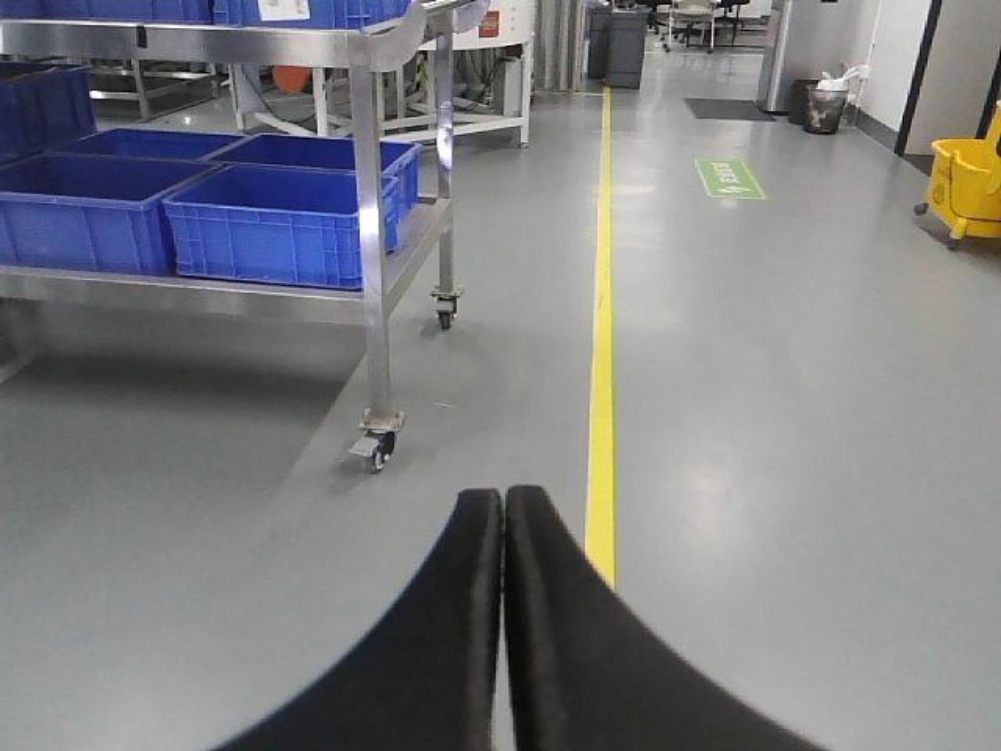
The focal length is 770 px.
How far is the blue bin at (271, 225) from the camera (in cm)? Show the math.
Physical span ≈ 36.3 cm
Endpoints: (170, 217), (358, 232)
Apparent span = sqrt((358 - 170)^2 + (232 - 217)^2) = 189 px
Depth = focal length * physical span / apparent span = 770 * 36.3 / 189 = 147.9 cm
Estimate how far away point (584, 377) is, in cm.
213.3
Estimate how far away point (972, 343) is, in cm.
239.0
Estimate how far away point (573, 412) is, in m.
1.967
